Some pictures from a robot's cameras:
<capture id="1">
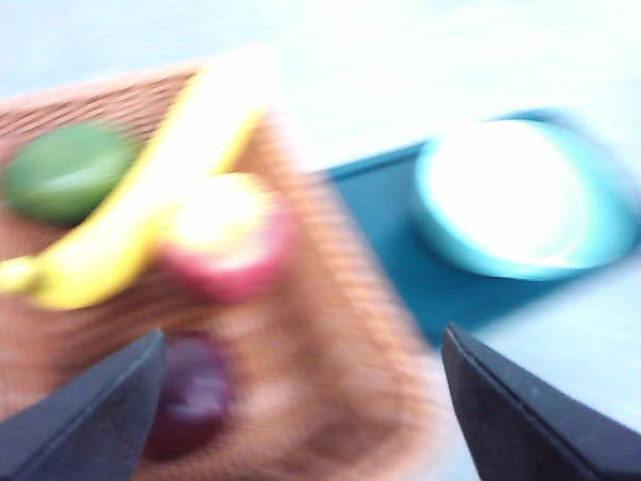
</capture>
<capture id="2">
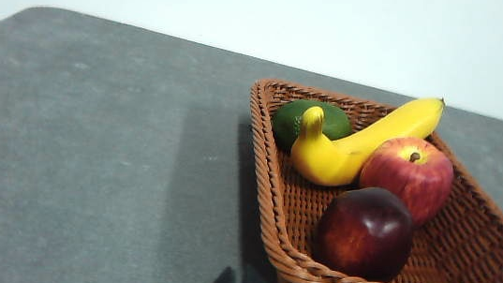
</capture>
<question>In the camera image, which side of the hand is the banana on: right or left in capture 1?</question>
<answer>left</answer>
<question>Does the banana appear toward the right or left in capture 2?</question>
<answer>right</answer>
